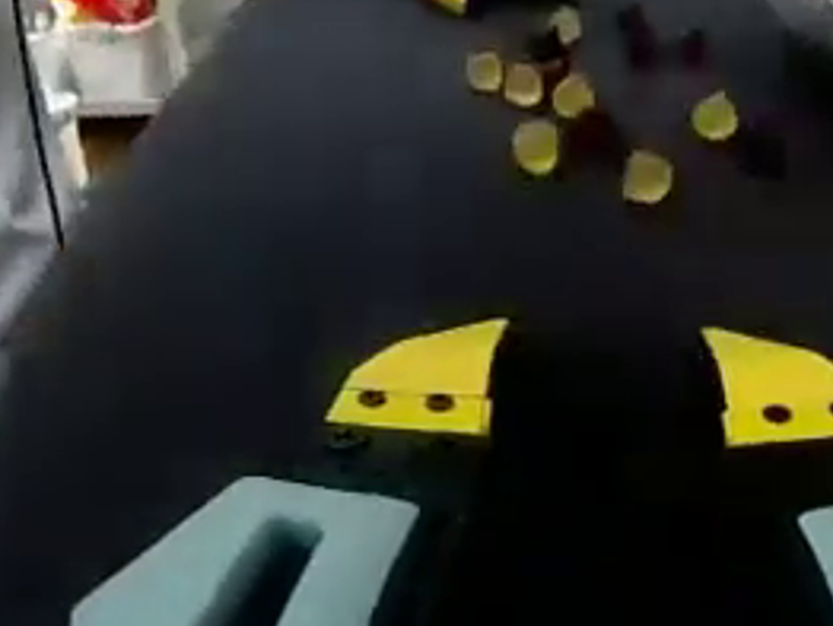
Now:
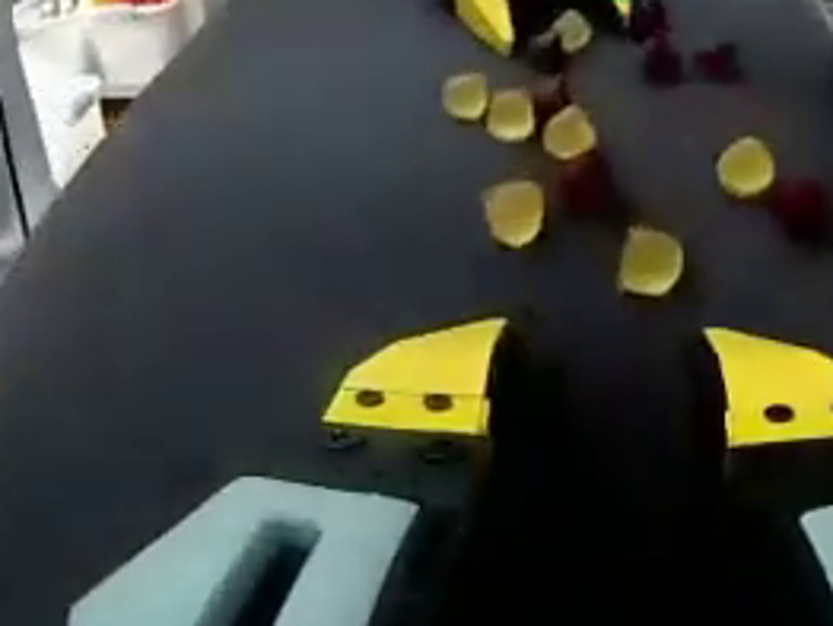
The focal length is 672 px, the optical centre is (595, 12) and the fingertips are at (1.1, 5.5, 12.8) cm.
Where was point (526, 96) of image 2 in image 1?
[534, 70]
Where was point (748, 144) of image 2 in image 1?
[716, 100]
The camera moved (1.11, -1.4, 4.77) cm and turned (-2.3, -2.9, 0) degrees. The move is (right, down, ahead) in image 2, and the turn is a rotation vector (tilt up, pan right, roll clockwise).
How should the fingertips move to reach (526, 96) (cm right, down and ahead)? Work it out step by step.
In image 1: (534, 70)
Lens distortion: small
With the camera's turn undone = (534, 70) rotated by (2.3, 2.9, 0) degrees = (568, 43)
Parallax in y = 43 - 96 = -53 px
Pixels from centre = 43 - 12 = 31 px
Depth = (focal length * move down - pixels from centre * move ahead) / parallax = (672 * (-1.4) - 31 * 4.77) / (-53) = (-940.8 - 147.87) / (-53) = -1088.67 / (-53) = 20.5 cm
Right of the camera = (x - centre x) * depth / focal length = (526 - 595) * 20.5 / 672 = -2.1 cm
Down from the camera = (y - centre y) * depth / focal length = (96 - 12) * 20.5 / 672 = 2.6 cm
Offset = (right, down, depth) - fingertips = (-2.1, 2.6, 20.5) - (1.1, 5.5, 12.8) = (-3.2, -2.9, 7.7) cm
Would closing now pinch that exact spot? no
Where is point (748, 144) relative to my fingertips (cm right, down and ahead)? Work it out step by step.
In image 1: (716, 100)
Lens distortion: small
With the camera's turn undone = (716, 100) rotated by (2.3, 2.9, 0) degrees = (751, 73)
Parallax in y = 73 - 144 = -71 px
Pixels from centre = 73 - 12 = 61 px
Depth = (focal length * move down - pixels from centre * move ahead) / parallax = (672 * (-1.4) - 61 * 4.77) / (-71) = (-940.8 - 290.97) / (-71) = -1231.77 / (-71) = 17.3 cm
Right of the camera ~ 4.1 cm
Down from the camera ~ 3.5 cm
Offset = (right, down, depth) - fingertips = (4.1, 3.5, 17.3) - (1.1, 5.5, 12.8) = (3.0, -2.0, 4.5) cm
Would closing now pinch that exact spot? no
